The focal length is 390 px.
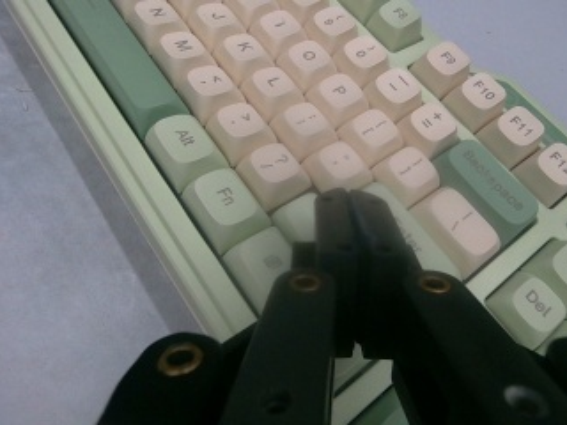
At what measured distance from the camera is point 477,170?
12.2cm

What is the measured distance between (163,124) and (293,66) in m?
0.052

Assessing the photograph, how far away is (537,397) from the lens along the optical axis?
45mm

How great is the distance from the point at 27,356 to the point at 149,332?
31 millimetres

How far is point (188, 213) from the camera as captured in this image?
116 millimetres

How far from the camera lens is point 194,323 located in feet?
0.394

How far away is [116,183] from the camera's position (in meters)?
0.126

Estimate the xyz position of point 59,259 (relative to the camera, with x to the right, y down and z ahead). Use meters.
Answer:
(-0.069, 0.014, 0.124)

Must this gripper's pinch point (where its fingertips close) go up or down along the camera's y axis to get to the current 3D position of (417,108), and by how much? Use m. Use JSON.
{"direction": "up", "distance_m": 0.043}

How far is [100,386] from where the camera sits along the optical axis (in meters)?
0.109

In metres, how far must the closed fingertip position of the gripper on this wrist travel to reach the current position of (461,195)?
0.043

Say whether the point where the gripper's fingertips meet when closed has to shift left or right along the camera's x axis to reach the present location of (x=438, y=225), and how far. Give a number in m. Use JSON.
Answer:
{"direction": "right", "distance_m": 0.030}

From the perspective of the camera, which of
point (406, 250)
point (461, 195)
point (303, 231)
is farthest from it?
point (461, 195)

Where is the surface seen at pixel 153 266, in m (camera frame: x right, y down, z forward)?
(-0.041, 0.017, 0.127)

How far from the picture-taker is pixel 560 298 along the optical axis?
4.28 inches

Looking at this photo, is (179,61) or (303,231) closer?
(303,231)

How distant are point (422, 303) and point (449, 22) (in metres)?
0.221

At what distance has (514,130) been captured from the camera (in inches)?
5.11

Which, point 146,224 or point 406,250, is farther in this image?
point 146,224

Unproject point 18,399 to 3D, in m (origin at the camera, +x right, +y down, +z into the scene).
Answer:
(-0.068, 0.049, 0.105)

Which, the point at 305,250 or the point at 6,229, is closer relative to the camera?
the point at 305,250

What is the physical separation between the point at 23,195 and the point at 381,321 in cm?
12.2

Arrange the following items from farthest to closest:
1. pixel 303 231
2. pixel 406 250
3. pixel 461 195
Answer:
1. pixel 461 195
2. pixel 303 231
3. pixel 406 250

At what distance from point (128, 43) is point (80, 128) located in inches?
1.33

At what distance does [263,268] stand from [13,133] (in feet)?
0.353

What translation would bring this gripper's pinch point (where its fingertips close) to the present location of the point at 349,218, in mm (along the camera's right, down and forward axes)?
(-3, -5, -24)

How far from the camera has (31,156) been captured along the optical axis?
0.459ft
